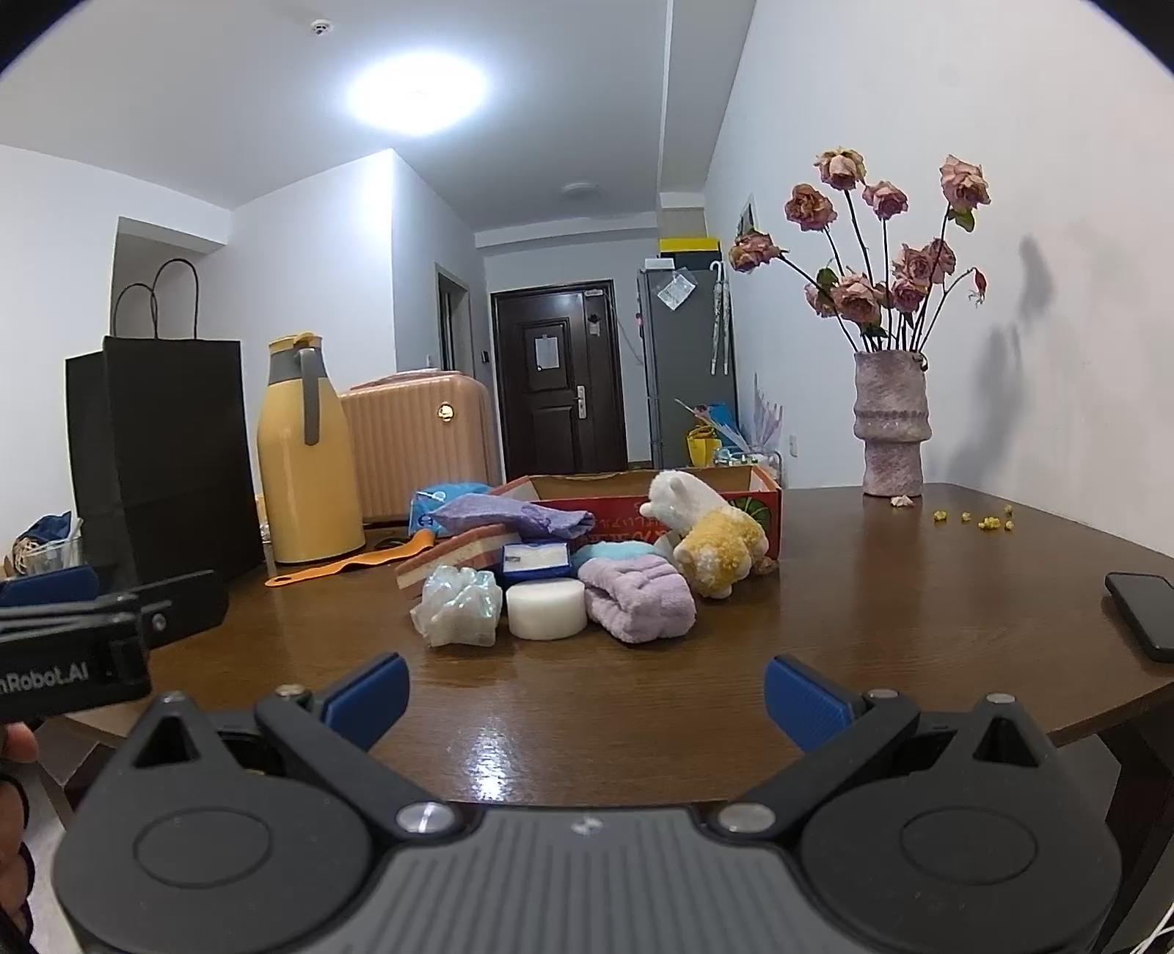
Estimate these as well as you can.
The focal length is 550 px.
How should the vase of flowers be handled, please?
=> Grip the vase gently around its body and keep it upright, without touching the delicate blooms.
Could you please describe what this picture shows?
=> A gripper faces a brown table in a white-walled room, with assorted household items piled in front of a box, and a jug, a black bag and a vase of flowers around them.
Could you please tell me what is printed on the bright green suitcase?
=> The suitcase is pinkish-beige, not green.
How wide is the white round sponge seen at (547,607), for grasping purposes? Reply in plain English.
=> 5.7 cm or so.
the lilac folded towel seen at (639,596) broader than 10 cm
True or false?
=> false
